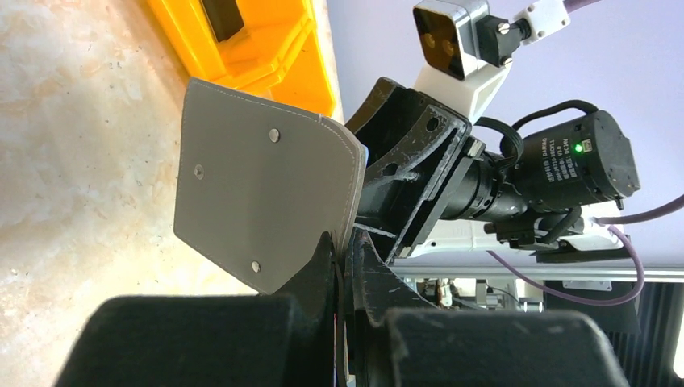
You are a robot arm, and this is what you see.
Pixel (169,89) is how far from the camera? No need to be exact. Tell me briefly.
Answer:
Somewhere near 0.30 metres.
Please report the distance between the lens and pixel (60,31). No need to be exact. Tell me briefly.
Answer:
It's 0.22 metres away.
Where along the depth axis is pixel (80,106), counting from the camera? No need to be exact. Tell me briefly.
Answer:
Estimated at 0.23 metres.
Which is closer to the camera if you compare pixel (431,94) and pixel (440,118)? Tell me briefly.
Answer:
Pixel (440,118) is nearer the lens.
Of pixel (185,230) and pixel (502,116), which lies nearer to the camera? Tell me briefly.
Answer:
Pixel (185,230) is nearer.
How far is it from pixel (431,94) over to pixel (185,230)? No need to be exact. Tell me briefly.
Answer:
0.17 metres
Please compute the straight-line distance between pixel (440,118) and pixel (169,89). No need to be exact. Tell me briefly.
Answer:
0.24 metres
